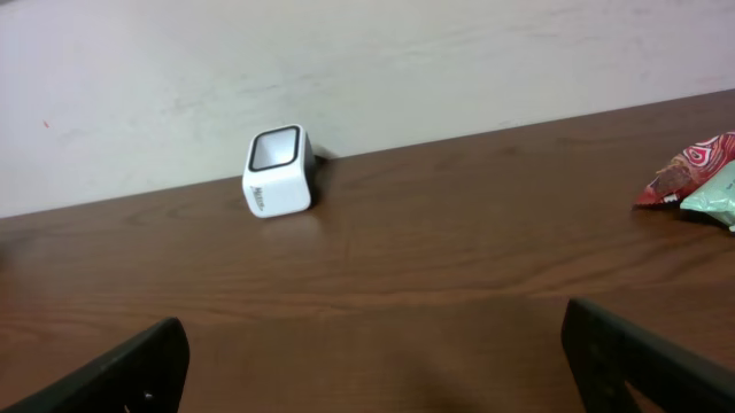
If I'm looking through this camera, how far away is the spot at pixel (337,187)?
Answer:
around 21.3 in
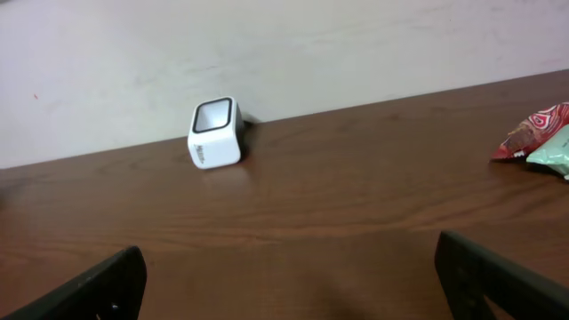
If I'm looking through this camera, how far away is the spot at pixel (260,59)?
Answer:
around 21.5 in
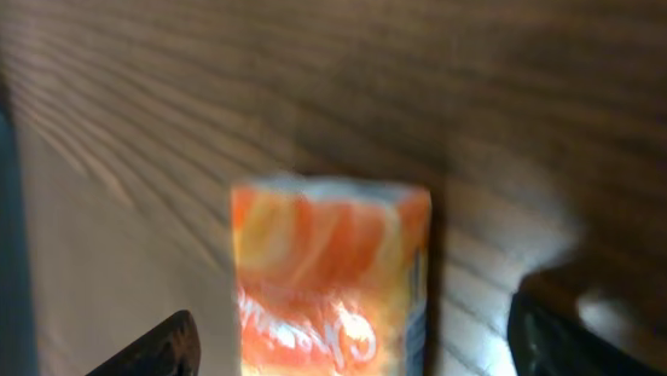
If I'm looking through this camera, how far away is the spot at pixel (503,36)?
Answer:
around 3.3 in
